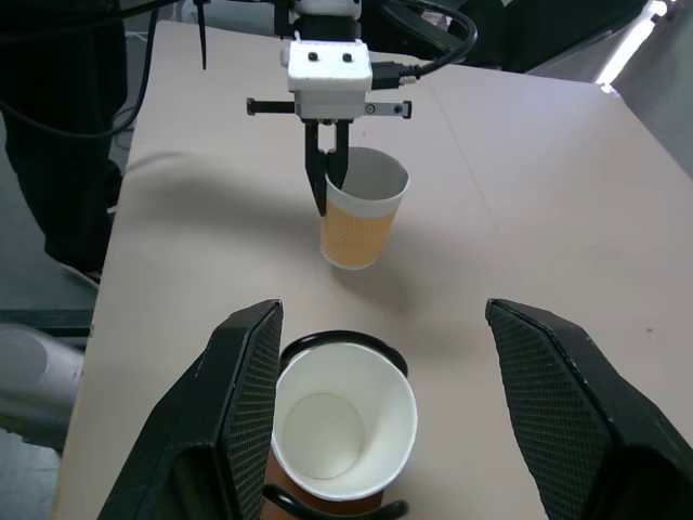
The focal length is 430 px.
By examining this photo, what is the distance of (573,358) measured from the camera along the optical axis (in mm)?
71

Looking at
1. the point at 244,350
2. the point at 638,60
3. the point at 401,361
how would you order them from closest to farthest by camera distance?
the point at 244,350 < the point at 401,361 < the point at 638,60

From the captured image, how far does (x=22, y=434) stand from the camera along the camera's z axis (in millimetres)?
442

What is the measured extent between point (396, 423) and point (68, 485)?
204 mm

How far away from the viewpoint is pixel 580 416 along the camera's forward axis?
6.5cm

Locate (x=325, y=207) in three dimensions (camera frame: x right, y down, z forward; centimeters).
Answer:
(-1.2, -4.3, 34.0)

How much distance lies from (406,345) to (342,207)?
12.8 cm

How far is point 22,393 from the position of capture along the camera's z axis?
16.02 inches

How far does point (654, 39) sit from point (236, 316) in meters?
1.093

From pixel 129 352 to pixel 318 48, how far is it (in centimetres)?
24.6

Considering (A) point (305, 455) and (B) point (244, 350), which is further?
(A) point (305, 455)

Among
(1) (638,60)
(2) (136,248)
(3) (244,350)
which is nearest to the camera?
(3) (244,350)

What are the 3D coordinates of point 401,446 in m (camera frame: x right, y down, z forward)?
(0.032, 0.098, 0.226)

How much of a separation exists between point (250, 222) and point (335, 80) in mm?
202

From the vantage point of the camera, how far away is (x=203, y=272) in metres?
0.365

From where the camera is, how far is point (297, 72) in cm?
22.9

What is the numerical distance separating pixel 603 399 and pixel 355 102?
219 millimetres

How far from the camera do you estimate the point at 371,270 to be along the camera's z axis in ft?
1.304

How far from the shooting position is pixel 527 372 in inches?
3.29

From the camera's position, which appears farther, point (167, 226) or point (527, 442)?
point (167, 226)

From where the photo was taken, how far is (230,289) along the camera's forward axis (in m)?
0.360

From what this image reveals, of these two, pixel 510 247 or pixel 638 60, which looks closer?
pixel 510 247

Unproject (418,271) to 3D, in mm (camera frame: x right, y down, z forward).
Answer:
(74, 9, 407)
